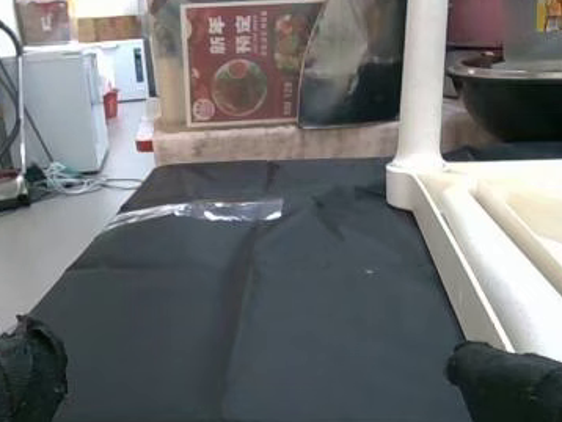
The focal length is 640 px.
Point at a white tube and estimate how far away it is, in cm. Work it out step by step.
Position in the image: (421, 123)
Edge pixels: (404, 53), (445, 57)
Size in pixels = √((445 − 404)² + (57 − 53)²) = 41 px
Actual size ≈ 3.5 cm
Depth = focal length × actual size / size in pixels = 640 × 3.5 / 41 = 54.6 cm
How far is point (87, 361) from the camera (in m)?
0.353
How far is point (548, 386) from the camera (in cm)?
7.9
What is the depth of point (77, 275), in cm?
47.4
